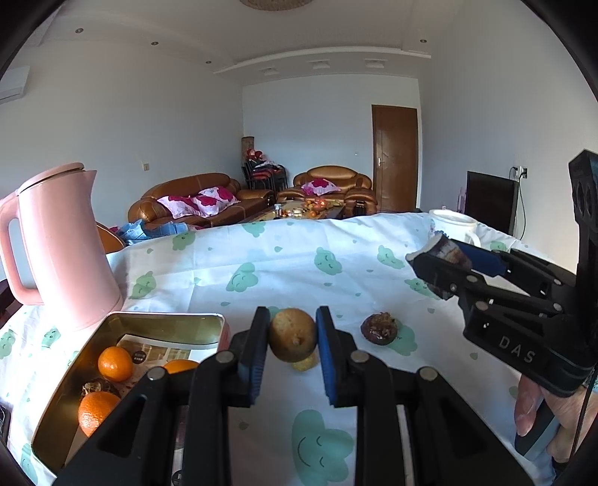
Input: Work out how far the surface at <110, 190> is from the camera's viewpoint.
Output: 182.7 centimeters
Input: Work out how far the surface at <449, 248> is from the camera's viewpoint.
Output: 13.4 centimeters
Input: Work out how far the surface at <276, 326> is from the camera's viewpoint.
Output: 10.5 centimeters
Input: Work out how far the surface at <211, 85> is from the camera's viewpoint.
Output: 299.0 centimeters
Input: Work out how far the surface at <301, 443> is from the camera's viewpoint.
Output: 12.5 centimeters
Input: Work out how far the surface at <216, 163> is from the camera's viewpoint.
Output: 357.1 centimeters
